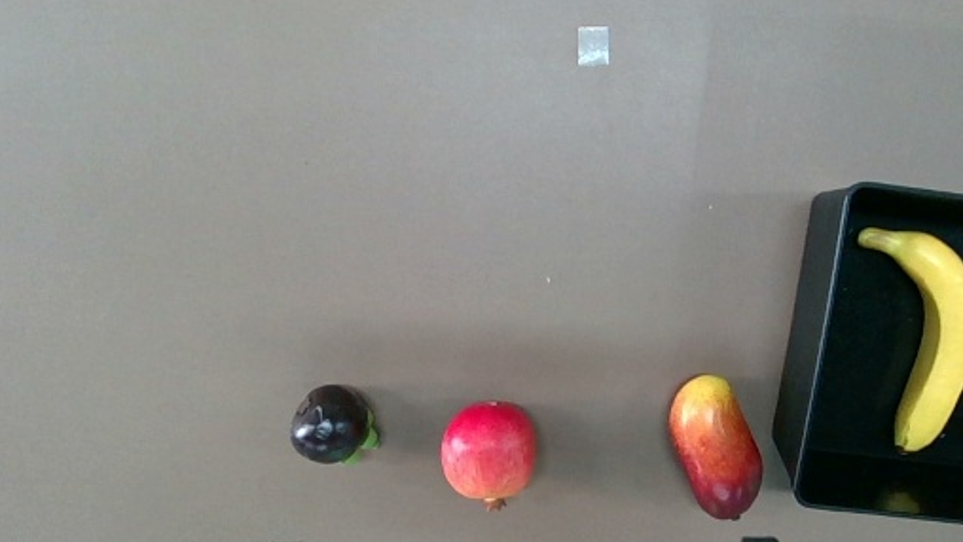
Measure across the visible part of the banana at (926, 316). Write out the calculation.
Real size ~ 16.1 cm
Opposite edges: (910, 231), (946, 423)
Size in the image = sqrt((946 - 910)**2 + (423 - 231)**2) = 195 px
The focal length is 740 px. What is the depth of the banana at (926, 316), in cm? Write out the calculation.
Distance = focal length * real size / size in the image = 740 * 16.1 / 195 = 61.1 cm
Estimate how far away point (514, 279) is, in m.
0.61
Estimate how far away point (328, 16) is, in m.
0.58
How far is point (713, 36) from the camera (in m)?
0.58
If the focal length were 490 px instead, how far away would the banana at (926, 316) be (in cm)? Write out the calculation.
Distance = focal length * real size / size in the image = 490 * 16.1 / 195 = 40.5 cm
